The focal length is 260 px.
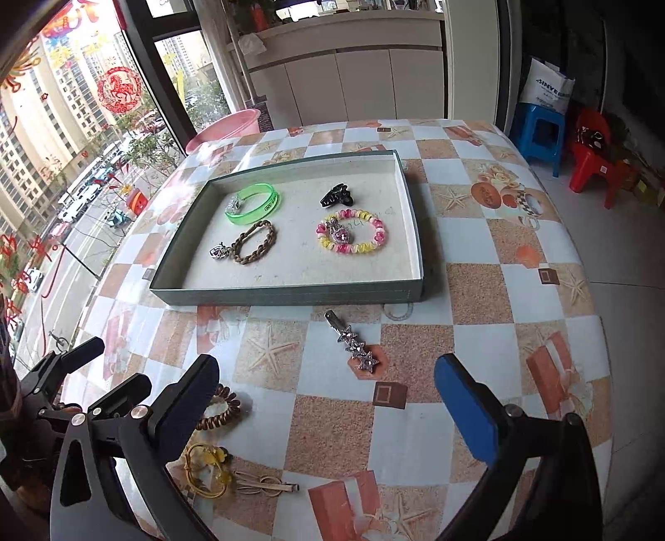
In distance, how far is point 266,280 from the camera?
0.850ft

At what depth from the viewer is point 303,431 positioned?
176 mm

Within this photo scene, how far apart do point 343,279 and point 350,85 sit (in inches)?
54.94

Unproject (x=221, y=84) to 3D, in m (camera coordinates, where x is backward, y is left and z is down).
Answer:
(-1.097, 0.632, -1.209)

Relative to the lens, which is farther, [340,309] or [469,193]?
[469,193]

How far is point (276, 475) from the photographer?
15.8 cm

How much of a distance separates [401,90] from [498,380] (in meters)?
1.480

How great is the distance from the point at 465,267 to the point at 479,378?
10.9 centimetres

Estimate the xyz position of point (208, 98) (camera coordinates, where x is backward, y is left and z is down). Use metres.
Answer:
(-1.116, 0.709, -1.116)

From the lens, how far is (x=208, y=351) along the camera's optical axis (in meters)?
0.231

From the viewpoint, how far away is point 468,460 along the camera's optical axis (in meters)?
0.135

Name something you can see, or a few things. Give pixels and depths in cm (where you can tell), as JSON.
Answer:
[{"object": "braided brown bracelet", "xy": [254, 242]}, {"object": "pink-yellow bead bracelet", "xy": [351, 232]}, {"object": "green bangle", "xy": [254, 205]}, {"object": "shallow green tray", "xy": [291, 296], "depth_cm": 22.2}, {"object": "yellow hair tie", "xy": [207, 468]}, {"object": "beige clip", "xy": [266, 485], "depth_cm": 15.1}]

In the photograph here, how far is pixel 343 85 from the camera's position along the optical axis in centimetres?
110.5

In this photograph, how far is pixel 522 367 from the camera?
0.160 m

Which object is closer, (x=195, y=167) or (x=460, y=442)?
(x=460, y=442)

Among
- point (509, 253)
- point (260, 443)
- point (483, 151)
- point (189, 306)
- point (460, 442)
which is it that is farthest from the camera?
point (483, 151)

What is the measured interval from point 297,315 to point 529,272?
24.1cm

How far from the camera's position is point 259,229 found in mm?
303
